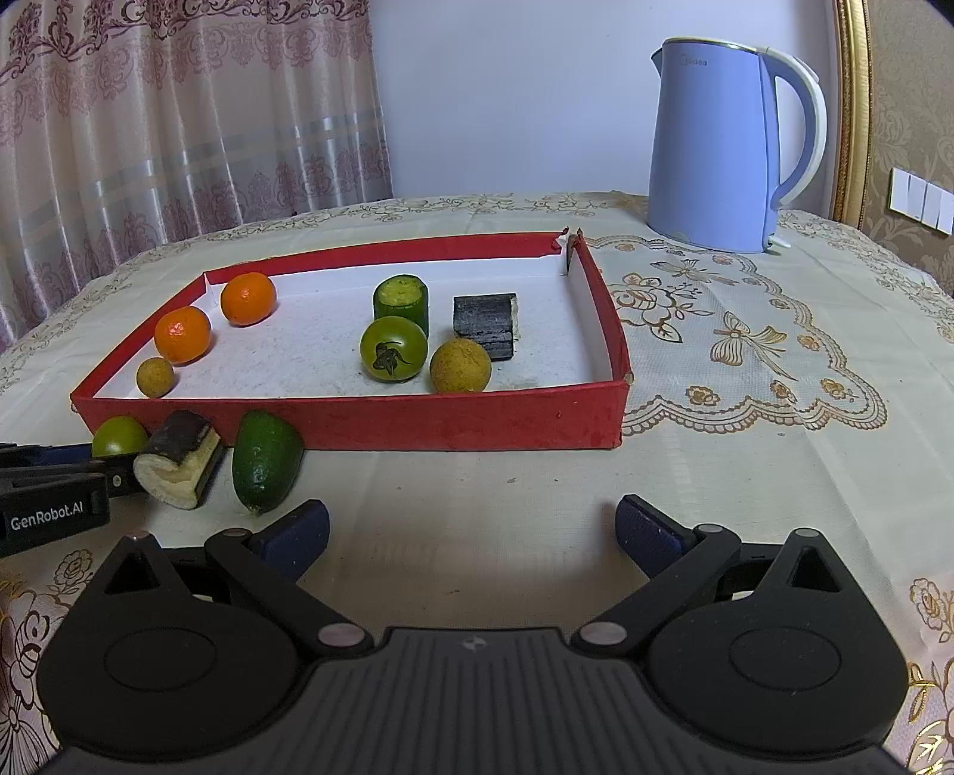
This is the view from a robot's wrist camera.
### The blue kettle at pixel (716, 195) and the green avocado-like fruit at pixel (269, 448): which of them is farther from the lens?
blue kettle

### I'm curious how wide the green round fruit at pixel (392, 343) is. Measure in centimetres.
3.4

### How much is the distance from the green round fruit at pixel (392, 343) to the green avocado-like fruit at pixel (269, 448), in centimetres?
8.0

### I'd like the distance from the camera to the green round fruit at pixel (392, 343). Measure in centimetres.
21.4

